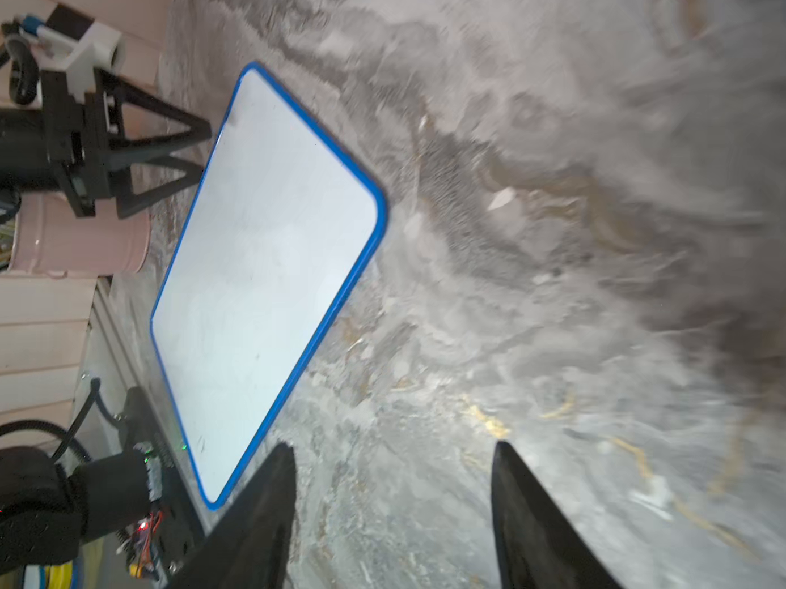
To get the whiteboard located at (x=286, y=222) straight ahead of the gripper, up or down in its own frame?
Down.
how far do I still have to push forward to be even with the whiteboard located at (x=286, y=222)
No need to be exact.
20 cm forward.
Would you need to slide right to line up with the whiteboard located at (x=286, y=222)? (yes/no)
No
